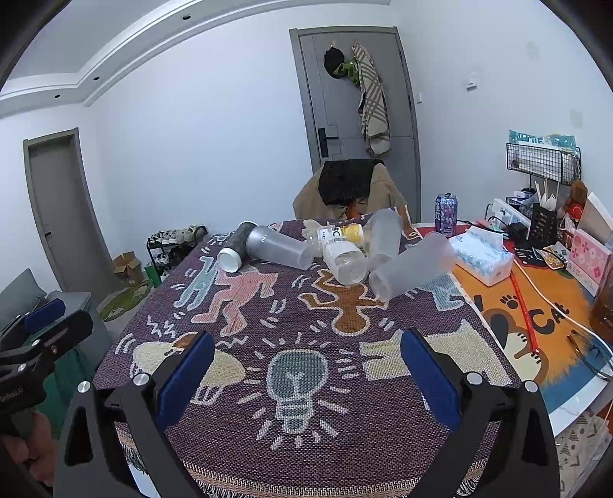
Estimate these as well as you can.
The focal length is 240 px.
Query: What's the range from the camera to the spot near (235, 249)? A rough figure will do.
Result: I'd estimate 542 mm.
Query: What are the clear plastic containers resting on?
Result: They are resting on a patterned cloth covering the table.
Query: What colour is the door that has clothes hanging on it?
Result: Grey
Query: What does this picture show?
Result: It shows a room with white walls where robot grippers face a cloth-covered table holding several cups and bottles, with assorted clutter on a desk to the right.
